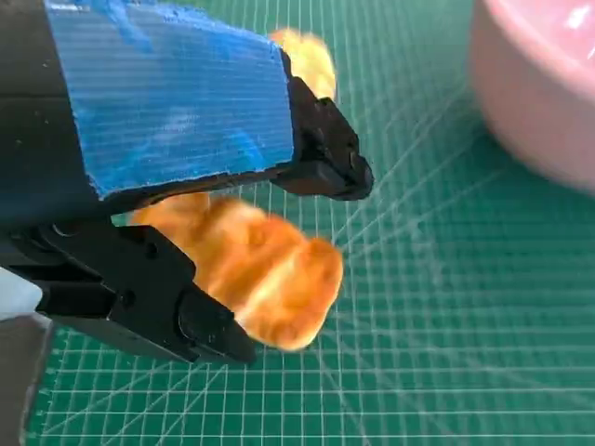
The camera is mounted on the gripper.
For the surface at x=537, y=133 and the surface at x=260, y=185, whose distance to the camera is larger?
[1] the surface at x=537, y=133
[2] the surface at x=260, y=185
2
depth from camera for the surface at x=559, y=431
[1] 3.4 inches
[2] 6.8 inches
2
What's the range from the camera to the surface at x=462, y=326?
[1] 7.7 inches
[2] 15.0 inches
1
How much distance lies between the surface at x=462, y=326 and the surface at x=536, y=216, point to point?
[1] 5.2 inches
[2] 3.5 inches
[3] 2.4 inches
2
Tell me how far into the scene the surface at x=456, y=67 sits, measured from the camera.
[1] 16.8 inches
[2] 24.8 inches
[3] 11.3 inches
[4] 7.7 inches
3
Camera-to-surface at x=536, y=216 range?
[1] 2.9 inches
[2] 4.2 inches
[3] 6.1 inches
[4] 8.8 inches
4
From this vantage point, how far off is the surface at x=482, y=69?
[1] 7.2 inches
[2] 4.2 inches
1
